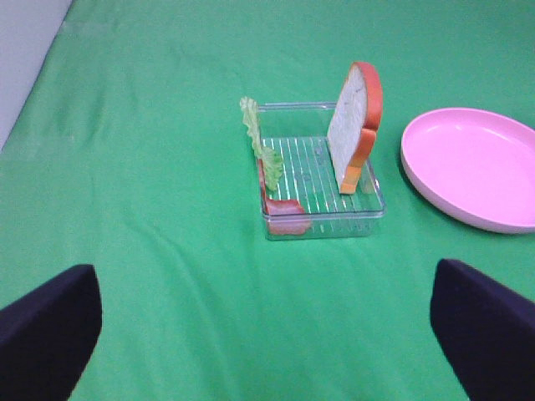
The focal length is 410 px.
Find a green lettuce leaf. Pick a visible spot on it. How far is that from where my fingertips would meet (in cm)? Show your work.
Where the fingertips would meet: pixel (265, 290), depth: about 12.1 cm
Green lettuce leaf: pixel (272, 160), depth: about 54.1 cm
Ahead = object depth - fingertip depth = 54.1 - 12.1 = 42.0 cm
Right of the fingertips: about 0.8 cm
Down from the fingertips: about -6.0 cm
Straight-line distance = sqrt(ahead^2 + right^2 + down^2) = sqrt(42.0^2 + 0.8^2 + (-6.0)^2) = 42.4 cm
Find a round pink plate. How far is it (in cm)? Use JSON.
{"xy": [469, 158], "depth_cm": 55.7}
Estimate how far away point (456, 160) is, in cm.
55.3
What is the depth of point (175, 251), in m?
0.45
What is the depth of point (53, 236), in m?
0.46
